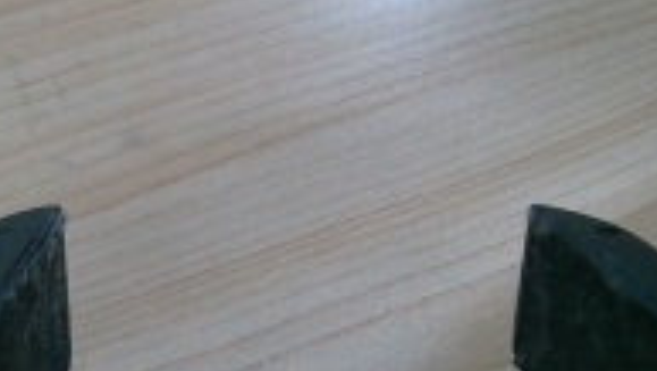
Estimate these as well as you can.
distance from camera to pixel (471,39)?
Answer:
20 cm.
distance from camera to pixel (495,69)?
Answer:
19 cm.
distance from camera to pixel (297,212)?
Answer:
16 cm.
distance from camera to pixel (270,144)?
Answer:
17 cm.
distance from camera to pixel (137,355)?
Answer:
13 cm.
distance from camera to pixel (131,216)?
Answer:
15 cm.
